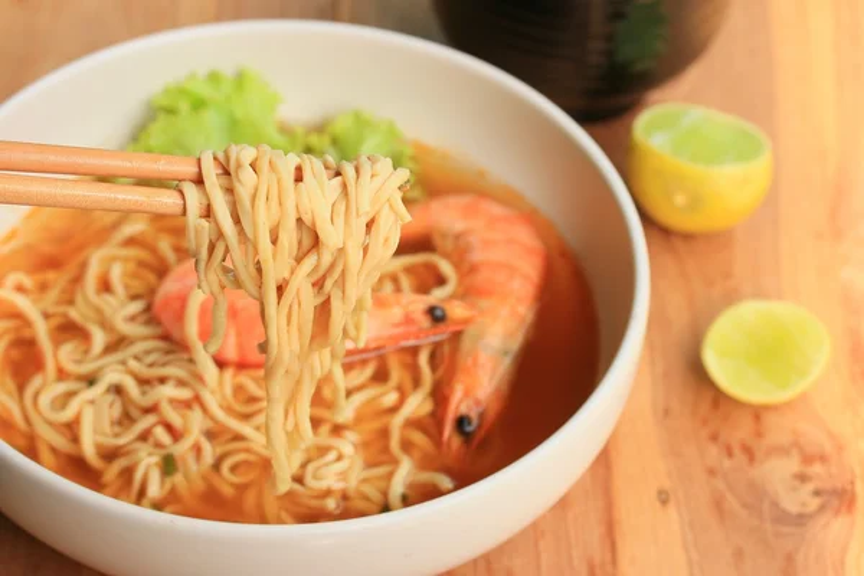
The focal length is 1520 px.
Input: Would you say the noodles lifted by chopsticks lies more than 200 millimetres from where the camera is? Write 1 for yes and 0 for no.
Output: 1
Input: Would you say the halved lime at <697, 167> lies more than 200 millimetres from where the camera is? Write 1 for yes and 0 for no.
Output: 1
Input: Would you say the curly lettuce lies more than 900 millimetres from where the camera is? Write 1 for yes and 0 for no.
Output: 0
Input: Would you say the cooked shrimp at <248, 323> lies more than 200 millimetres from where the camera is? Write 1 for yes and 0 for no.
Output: 1
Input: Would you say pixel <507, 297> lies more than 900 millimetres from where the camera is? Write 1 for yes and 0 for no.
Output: 0
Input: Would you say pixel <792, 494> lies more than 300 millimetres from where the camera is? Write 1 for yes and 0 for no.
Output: 1
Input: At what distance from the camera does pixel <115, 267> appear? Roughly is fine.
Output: Roughly 471 millimetres.
